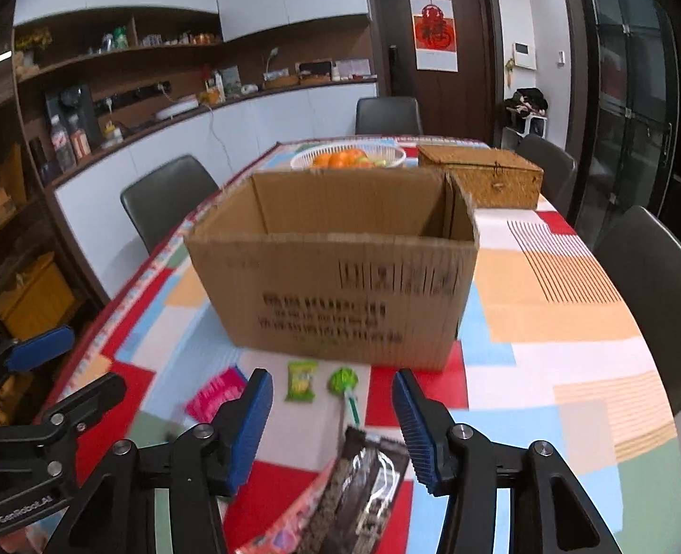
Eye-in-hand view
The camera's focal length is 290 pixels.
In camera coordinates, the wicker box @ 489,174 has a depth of 19 inches.
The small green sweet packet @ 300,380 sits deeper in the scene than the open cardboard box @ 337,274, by 2 inches.
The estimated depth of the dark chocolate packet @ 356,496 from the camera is 7 inches.
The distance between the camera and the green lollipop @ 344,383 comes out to 10 inches.
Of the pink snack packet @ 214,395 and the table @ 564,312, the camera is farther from the table.
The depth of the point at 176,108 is 44 inches.
